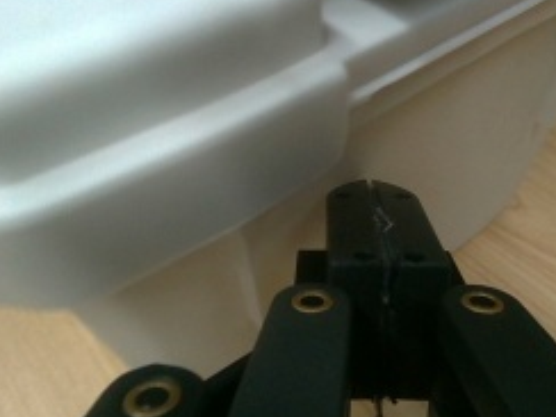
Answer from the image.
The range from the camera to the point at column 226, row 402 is 6.6 centimetres.
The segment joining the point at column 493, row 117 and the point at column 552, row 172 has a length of 8.5 centimetres.
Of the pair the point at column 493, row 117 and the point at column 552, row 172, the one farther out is the point at column 552, row 172.
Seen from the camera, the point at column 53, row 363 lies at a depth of 18.4 centimetres.
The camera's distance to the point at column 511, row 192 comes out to 20.5 centimetres.
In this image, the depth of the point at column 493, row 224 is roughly 20.3 centimetres.
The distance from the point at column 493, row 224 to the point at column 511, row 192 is 1.6 centimetres.
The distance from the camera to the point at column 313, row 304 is 7.4 centimetres.
